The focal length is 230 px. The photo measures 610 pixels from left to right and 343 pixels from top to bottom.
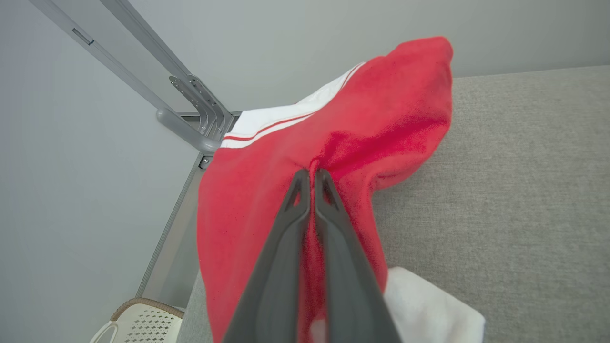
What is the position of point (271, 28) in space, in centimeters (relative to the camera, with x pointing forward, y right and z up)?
(40.9, -5.7, 24.2)

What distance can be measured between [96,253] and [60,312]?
98 millimetres

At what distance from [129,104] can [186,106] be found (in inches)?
5.93

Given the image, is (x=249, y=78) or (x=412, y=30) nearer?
(x=412, y=30)

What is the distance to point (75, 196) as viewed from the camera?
0.36 metres

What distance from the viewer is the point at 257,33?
0.42m

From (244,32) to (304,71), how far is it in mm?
135

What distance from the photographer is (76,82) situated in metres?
0.37

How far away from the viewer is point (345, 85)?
0.571 feet

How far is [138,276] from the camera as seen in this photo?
1.515ft

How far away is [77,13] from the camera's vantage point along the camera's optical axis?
0.38 meters

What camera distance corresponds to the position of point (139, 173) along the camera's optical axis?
46.4 cm

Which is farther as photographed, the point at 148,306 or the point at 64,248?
the point at 148,306

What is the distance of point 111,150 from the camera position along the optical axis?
418 millimetres

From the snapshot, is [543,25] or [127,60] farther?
[127,60]

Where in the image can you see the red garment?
(391, 118)

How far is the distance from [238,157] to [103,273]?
434 millimetres

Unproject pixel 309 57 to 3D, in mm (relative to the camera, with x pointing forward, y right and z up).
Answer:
(451, 10, 209)
